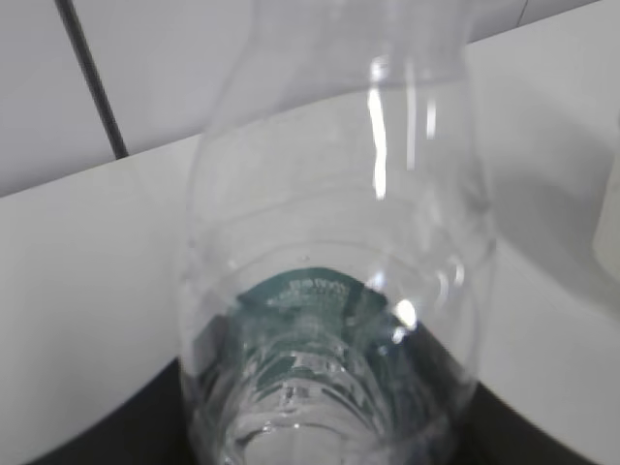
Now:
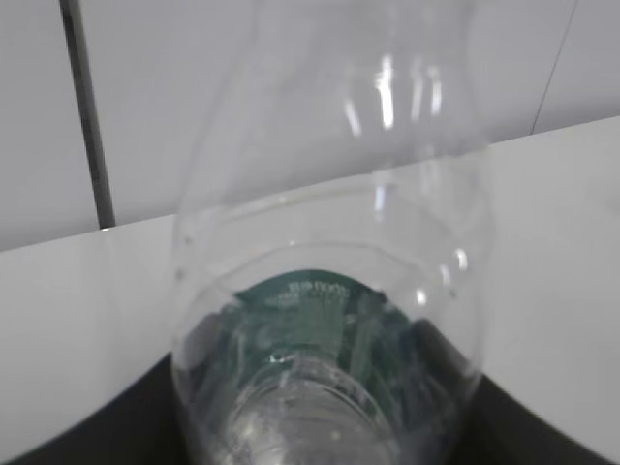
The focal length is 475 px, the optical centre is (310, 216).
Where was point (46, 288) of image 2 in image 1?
[96, 225]
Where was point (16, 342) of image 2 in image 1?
[85, 270]
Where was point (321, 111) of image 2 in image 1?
[306, 40]
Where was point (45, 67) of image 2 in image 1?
[60, 48]
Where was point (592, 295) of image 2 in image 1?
[517, 217]
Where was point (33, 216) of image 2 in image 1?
[73, 159]
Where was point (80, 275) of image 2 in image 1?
[119, 213]
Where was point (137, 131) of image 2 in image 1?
[143, 85]
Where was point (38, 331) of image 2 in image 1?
[98, 261]
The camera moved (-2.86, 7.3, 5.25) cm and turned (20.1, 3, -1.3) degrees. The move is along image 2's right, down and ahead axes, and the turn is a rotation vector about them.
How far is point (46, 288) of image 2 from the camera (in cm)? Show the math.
Match in image 1: (96, 225)
Lens distortion: small
With the camera's turn undone = (96, 225) rotated by (-20.1, -3, 1.3) degrees = (46, 397)
Parallax in y = 397 − 288 = 109 px
Pixels from centre = 397 − 216 = 181 px
Depth = (focal length × move down − pixels from centre × move ahead) ÷ parallax = (475 × 7.3 − 181 × 5.25) ÷ 109 = (3467.5 − 950.25) ÷ 109 = 2517.25 ÷ 109 = 23.1 cm
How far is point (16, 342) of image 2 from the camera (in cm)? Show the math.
Match in image 1: (85, 270)
Lens distortion: small
With the camera's turn undone = (85, 270) rotated by (-20.1, -3, 1.3) degrees = (23, 452)
Parallax in y = 452 − 342 = 110 px
Pixels from centre = 452 − 216 = 236 px
Depth = (focal length × move down − pixels from centre × move ahead) ÷ parallax = (475 × 7.3 − 236 × 5.25) ÷ 110 = (3467.5 − 1239) ÷ 110 = 2228.5 ÷ 110 = 20.3 cm
